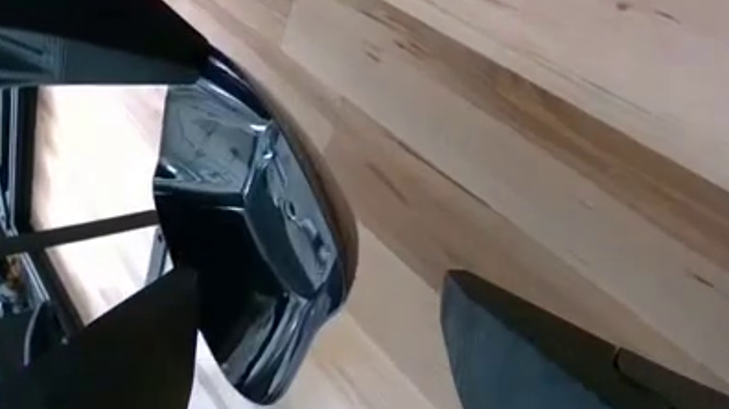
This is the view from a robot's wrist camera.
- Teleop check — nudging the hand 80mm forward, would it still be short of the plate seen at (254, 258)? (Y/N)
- N
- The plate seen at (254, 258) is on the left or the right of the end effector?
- left
